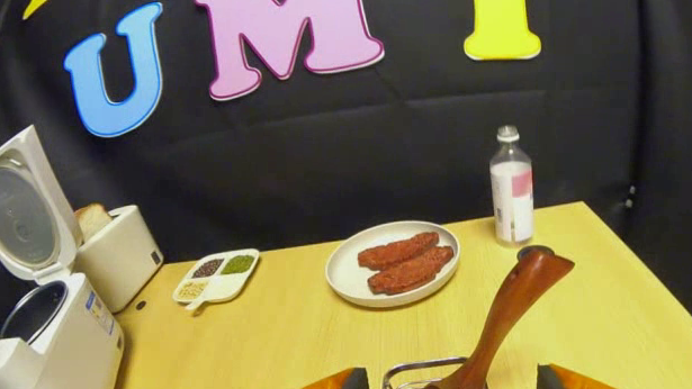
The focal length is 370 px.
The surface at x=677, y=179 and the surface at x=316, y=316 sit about 78.0 centimetres from each other.
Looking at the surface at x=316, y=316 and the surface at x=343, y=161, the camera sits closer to the surface at x=316, y=316.
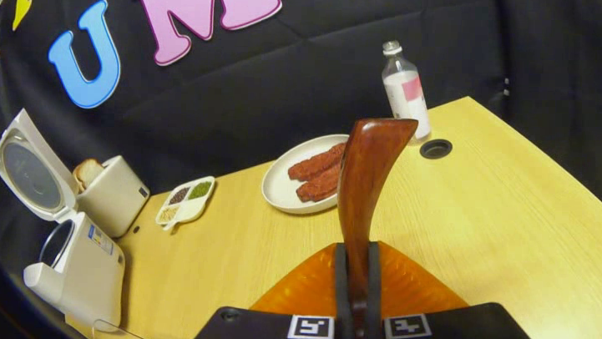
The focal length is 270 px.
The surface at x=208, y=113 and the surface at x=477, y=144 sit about 61.6 centimetres from each other.
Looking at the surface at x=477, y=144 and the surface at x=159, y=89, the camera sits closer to the surface at x=477, y=144.
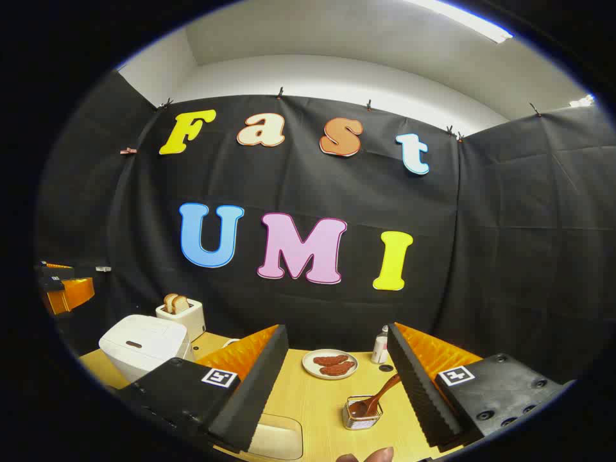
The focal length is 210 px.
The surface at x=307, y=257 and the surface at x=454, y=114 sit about 174.6 centimetres from each other.
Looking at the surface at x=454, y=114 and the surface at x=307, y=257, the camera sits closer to the surface at x=307, y=257.
